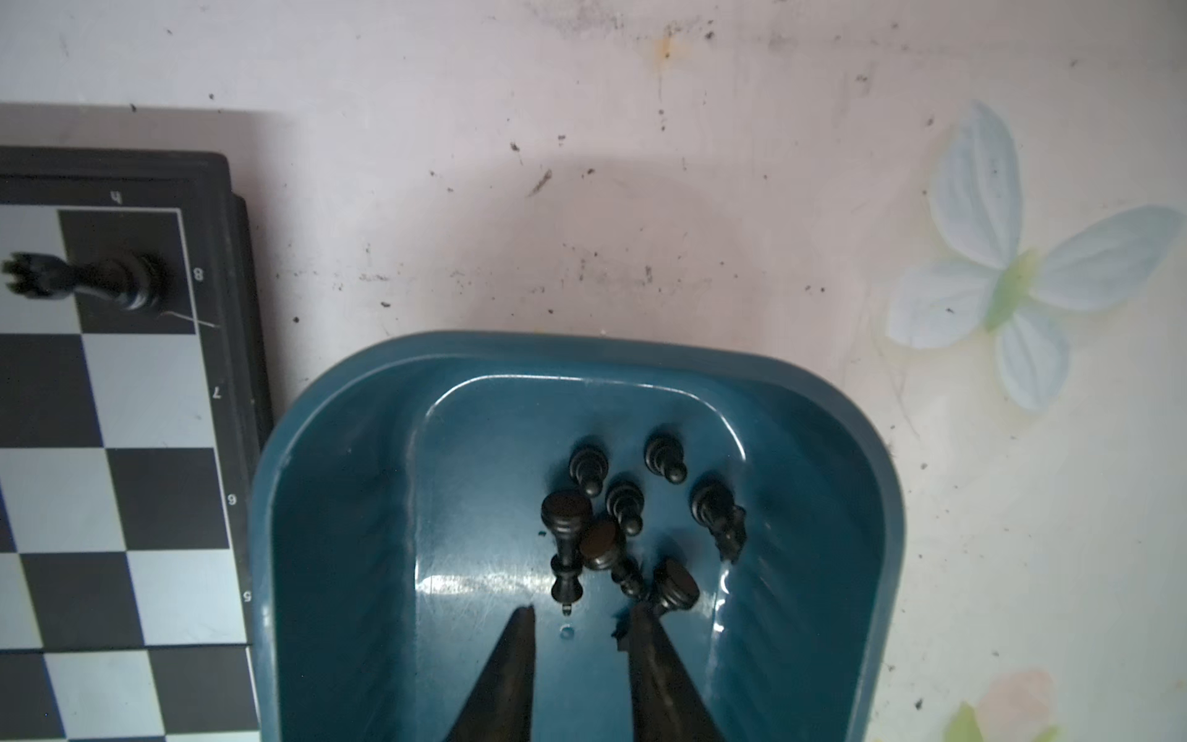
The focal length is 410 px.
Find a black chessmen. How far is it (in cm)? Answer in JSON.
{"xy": [714, 511], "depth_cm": 15.6}
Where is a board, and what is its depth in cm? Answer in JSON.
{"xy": [133, 397], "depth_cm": 13.6}
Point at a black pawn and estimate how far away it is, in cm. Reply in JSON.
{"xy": [665, 452], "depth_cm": 15.7}
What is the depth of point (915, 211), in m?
0.157
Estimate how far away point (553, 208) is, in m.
0.151
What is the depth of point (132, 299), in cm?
12.6
